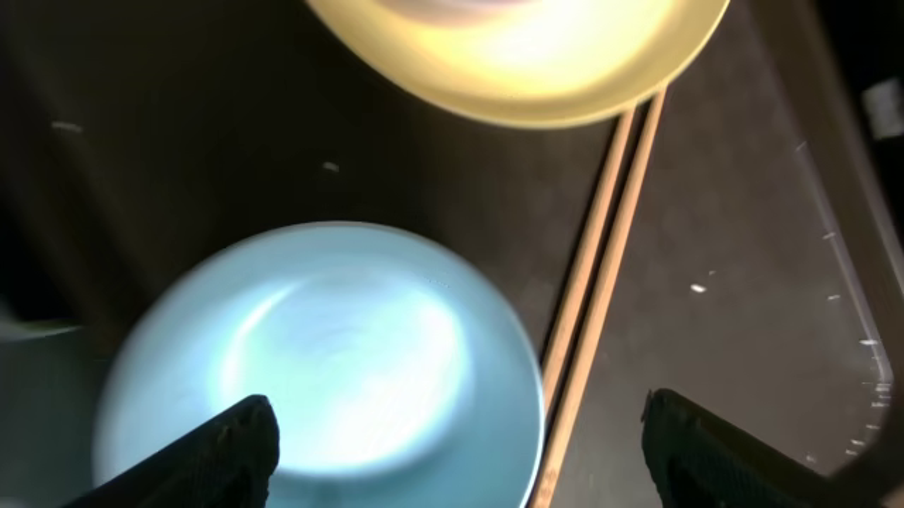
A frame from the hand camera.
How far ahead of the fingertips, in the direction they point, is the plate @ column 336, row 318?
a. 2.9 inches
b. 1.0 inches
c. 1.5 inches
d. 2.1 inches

a.

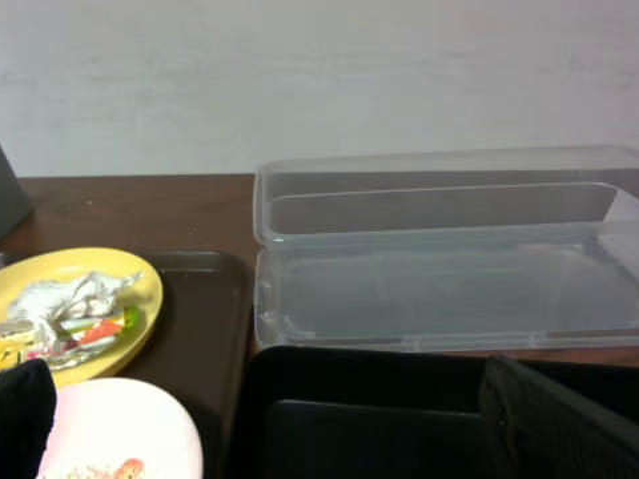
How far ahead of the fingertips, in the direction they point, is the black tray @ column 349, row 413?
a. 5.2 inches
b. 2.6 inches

a.

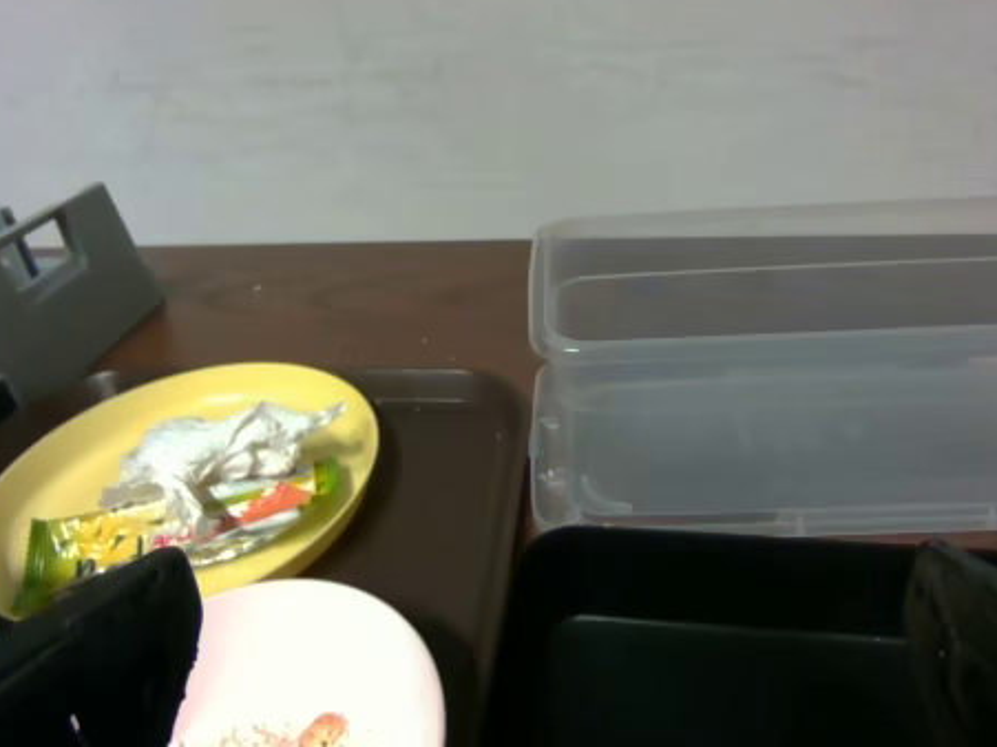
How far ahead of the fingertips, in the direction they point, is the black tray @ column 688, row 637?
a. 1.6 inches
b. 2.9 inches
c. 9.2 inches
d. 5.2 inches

d.

